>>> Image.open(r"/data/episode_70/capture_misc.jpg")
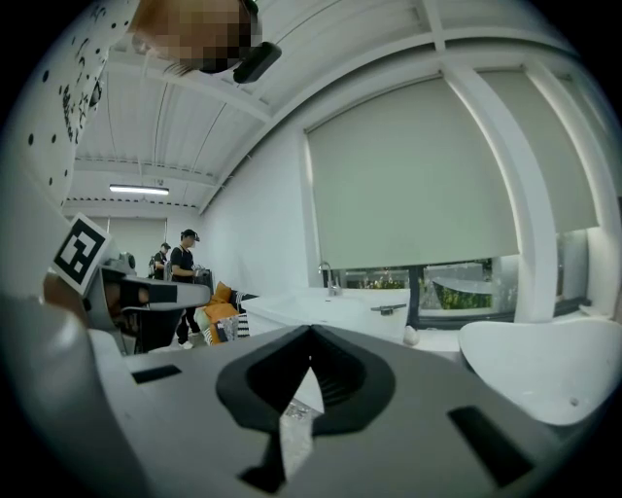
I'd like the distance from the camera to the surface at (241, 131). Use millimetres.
Approximately 1265 mm

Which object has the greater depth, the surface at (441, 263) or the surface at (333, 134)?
The surface at (333, 134)

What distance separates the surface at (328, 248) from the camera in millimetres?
Approximately 933 mm

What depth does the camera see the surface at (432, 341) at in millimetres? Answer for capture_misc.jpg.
Approximately 324 mm

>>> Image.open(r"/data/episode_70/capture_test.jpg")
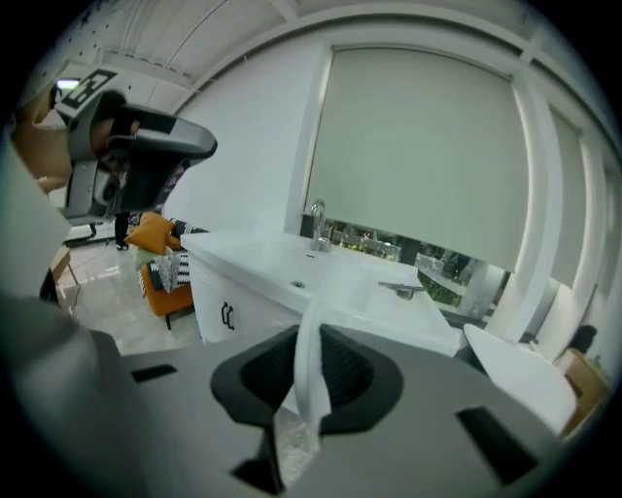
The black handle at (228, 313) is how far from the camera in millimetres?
Approximately 493 mm

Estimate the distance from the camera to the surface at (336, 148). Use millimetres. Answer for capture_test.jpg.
Approximately 831 mm

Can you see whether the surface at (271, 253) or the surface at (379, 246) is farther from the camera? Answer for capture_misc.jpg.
The surface at (271, 253)

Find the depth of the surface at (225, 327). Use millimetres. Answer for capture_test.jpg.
Approximately 562 mm

